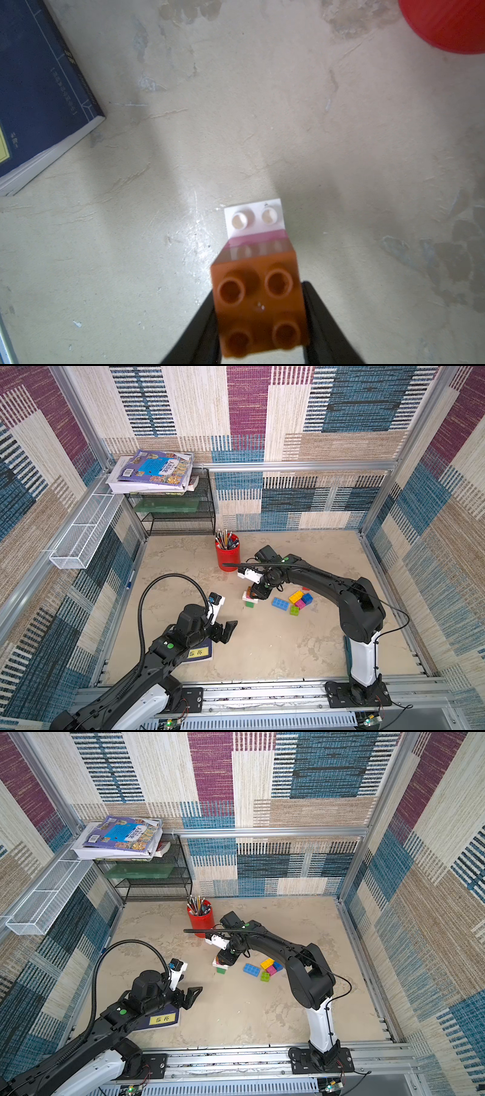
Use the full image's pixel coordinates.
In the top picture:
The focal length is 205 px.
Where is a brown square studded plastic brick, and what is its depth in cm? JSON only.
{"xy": [258, 309], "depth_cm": 7.6}
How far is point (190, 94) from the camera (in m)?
0.184
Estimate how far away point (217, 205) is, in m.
0.180
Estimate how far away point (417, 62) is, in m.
0.159
